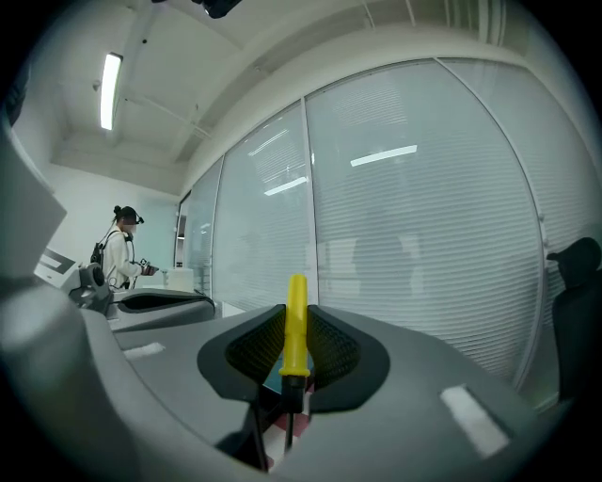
Of the spot at pixel x=369, y=268 and the spot at pixel x=215, y=226, which is a longer way from the camera?
a. the spot at pixel x=369, y=268 b. the spot at pixel x=215, y=226
Answer:
b
Report the depth value at the spot at pixel x=171, y=210.
a. 213.4 centimeters b. 421.5 centimeters
Answer:
a
Depth check: which is nearer the camera, the spot at pixel x=429, y=263 or the spot at pixel x=332, y=192?
a. the spot at pixel x=429, y=263 b. the spot at pixel x=332, y=192
Answer:
a
Is the spot at pixel x=359, y=271 more in the foreground than the spot at pixel x=254, y=201?
a. No b. Yes
Answer:
b
Using depth, how far is the spot at pixel x=215, y=226 from the spot at pixel x=254, y=201?
a. 38.6 centimeters b. 112.5 centimeters c. 78.8 centimeters d. 55.2 centimeters
Answer:
d
